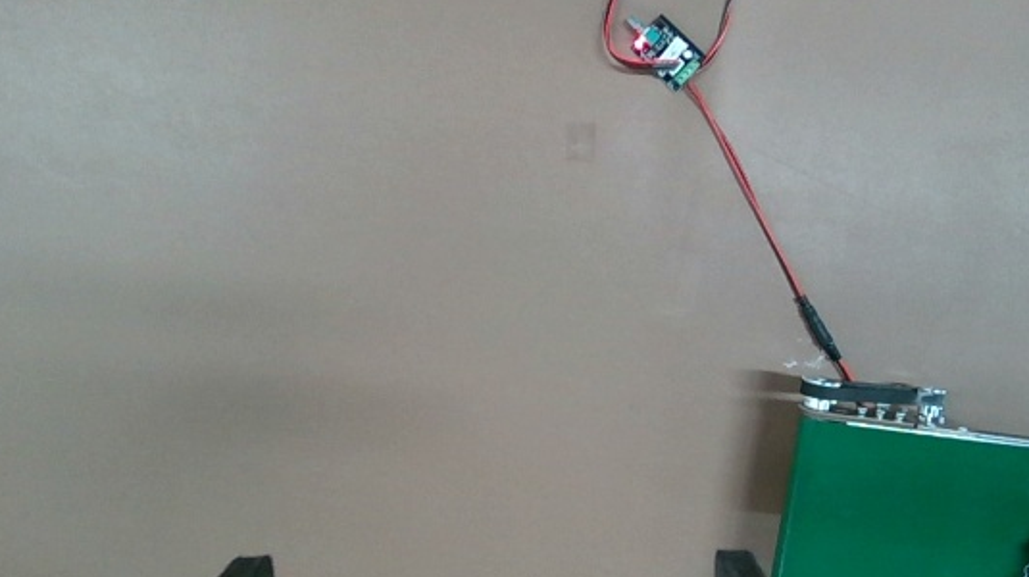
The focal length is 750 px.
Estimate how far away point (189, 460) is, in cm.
59.0
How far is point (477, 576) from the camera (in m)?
0.609
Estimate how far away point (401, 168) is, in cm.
57.4
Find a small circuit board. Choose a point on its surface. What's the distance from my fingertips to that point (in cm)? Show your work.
Where the fingertips would meet: pixel (499, 571), depth ≈ 16.4 cm
Small circuit board: pixel (658, 41), depth ≈ 56.4 cm
Forward = object depth - fingertip depth = 56.4 - 16.4 = 40.0 cm
Right of the fingertips ≈ 9.5 cm
Down from the fingertips ≈ -25.0 cm
Distance = sqrt(forward^2 + right^2 + down^2) = sqrt(40.0^2 + 9.5^2 + (-25.0)^2) = 48.1 cm
